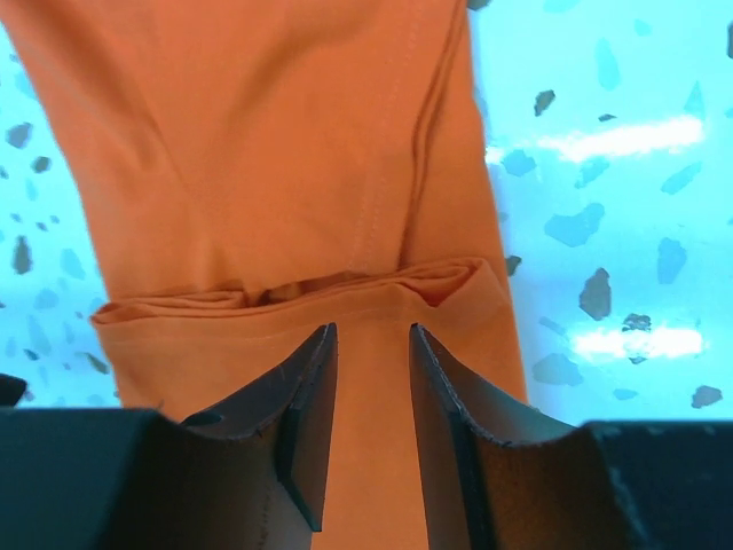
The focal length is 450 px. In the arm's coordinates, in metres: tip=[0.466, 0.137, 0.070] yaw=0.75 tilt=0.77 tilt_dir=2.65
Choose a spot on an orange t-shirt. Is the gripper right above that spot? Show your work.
Orange t-shirt: at (276, 155)
Where the gripper would land: (404, 308)
Error right in the picture ≈ -0.060 m
Error up in the picture ≈ 0.066 m
Picture right, in the arm's axes = (cos(yaw), sin(yaw)) = (cos(0.75), sin(0.75)) = (0.732, 0.682)
Picture up, in the arm's axes = (-sin(yaw), cos(yaw)) = (-0.682, 0.732)
Move = error right × picture right + error up × picture up = -0.060 × (0.732, 0.682) + 0.066 × (-0.682, 0.732) = (-0.089, 0.007) m
New position = tip + move = (0.466, 0.137) + (-0.089, 0.007) = (0.377, 0.144) m
Length of the move = √((-0.089)² + 0.007²) = 0.089 m
Lined up (within 0.02 m)? 0.089 ≥ 0.02, so no
